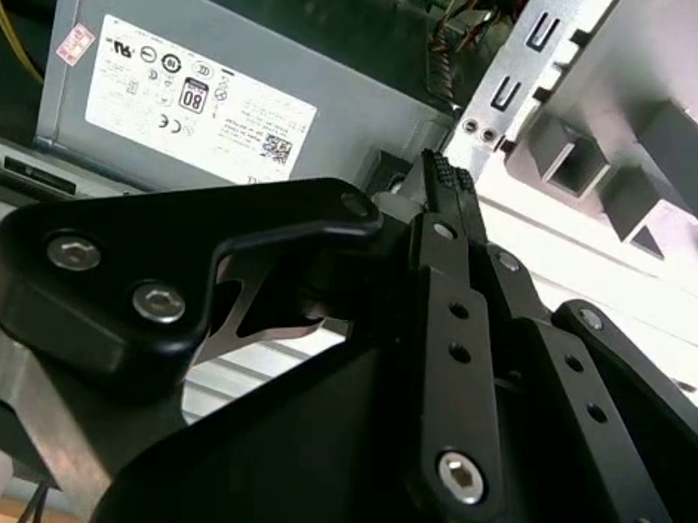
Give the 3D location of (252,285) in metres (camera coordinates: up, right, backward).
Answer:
(-0.004, -0.016, -0.102)

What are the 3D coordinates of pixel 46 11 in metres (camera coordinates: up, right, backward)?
(0.149, -0.179, -0.352)

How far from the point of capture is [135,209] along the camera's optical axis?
0.090 m

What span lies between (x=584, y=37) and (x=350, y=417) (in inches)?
12.89

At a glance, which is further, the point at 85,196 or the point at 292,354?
the point at 292,354

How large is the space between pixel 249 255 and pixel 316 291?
0.020 metres

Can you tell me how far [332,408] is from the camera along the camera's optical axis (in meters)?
0.076

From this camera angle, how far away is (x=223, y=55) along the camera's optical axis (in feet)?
0.665

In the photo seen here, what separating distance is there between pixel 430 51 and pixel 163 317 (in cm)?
22.0

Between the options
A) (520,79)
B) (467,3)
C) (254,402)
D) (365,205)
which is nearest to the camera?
(254,402)

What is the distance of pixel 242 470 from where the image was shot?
0.064 meters

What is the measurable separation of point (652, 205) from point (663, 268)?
9.8 cm

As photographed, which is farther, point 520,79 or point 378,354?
point 520,79

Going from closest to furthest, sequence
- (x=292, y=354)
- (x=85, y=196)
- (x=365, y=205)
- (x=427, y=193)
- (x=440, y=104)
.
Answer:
(x=365, y=205) → (x=427, y=193) → (x=440, y=104) → (x=85, y=196) → (x=292, y=354)

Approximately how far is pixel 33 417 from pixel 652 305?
44.9 centimetres

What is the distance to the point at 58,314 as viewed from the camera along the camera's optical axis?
72mm

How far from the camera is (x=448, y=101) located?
8.46 inches

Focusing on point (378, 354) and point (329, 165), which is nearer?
point (378, 354)

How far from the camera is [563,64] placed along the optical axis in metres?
0.340

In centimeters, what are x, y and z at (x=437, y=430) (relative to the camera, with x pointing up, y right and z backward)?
(-1.9, 1.0, -6.8)

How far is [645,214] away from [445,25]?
173 millimetres

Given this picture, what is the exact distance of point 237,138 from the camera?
0.721 feet

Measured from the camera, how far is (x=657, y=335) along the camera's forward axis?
1.479 ft
